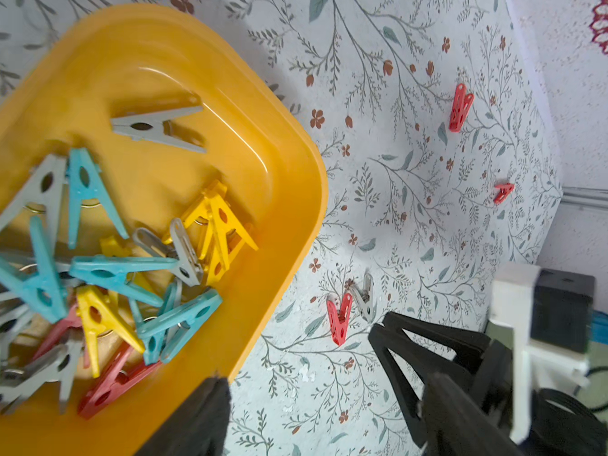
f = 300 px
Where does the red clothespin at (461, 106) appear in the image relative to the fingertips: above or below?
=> above
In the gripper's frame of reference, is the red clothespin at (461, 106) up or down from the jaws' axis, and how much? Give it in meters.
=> up: 0.035 meters
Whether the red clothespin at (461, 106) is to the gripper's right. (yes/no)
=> yes
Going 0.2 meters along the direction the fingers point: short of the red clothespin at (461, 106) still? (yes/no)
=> yes
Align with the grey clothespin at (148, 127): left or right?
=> left
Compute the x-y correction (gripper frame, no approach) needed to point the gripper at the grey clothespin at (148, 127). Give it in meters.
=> left: 0.117 meters, up: 0.051 meters
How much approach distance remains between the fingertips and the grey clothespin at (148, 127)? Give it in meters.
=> roughly 0.136 meters
